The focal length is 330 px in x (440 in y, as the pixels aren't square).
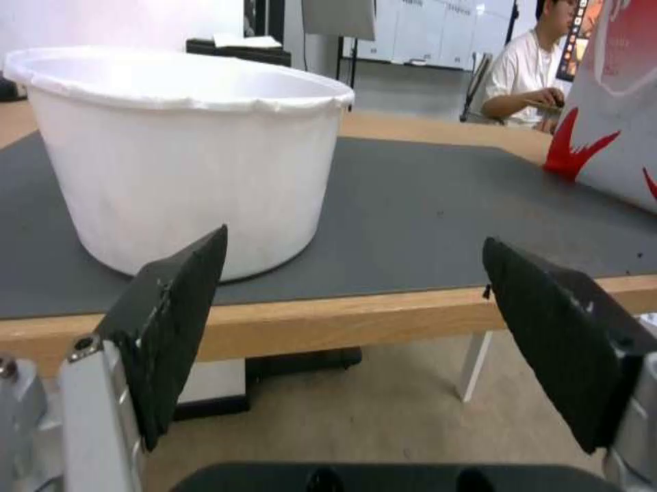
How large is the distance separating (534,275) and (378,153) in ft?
1.55

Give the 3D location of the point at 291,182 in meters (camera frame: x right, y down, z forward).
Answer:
(-0.026, -0.035, 0.235)

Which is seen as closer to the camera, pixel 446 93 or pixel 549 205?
pixel 549 205

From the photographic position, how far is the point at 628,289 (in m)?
0.30

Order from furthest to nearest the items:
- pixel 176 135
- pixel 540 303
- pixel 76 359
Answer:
1. pixel 176 135
2. pixel 540 303
3. pixel 76 359

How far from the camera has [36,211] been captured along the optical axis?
0.28 meters

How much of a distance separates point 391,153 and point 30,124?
1.761 ft

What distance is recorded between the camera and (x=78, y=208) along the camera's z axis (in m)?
0.22

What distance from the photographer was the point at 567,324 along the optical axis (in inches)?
3.40

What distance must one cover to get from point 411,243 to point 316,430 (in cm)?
93.3

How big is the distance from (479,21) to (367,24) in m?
2.00

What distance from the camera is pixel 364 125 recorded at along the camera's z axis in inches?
28.18

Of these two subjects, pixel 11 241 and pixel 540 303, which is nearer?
pixel 540 303

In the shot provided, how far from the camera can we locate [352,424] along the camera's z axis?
1.14 m

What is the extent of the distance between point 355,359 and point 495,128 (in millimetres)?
818

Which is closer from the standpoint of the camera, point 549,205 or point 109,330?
point 109,330

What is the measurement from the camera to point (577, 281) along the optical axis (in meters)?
0.09

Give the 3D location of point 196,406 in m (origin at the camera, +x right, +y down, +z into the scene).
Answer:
(-0.439, 0.397, 1.102)

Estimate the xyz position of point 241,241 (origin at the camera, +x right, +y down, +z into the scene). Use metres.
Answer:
(-0.061, -0.004, 0.234)

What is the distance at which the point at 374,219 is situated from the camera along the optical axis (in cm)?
35.1

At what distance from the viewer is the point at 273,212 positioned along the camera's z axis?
237 mm

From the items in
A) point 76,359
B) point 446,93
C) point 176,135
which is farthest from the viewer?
point 446,93

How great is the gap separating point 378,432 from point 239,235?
3.436 feet
